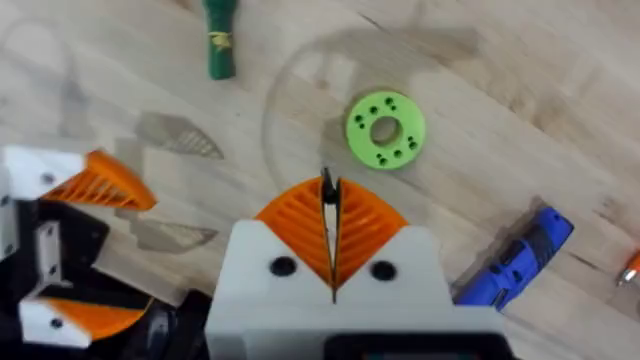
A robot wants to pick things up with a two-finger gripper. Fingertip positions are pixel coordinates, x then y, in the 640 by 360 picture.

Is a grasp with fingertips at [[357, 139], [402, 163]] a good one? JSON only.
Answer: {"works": false, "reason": "finger_hits_object"}

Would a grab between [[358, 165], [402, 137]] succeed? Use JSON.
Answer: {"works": false, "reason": "finger_hits_object"}

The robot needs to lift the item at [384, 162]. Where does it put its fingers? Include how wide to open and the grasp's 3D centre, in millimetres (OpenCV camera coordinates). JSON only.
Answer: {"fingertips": [[381, 130], [420, 97]], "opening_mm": 57, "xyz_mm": [88, -70, 421]}

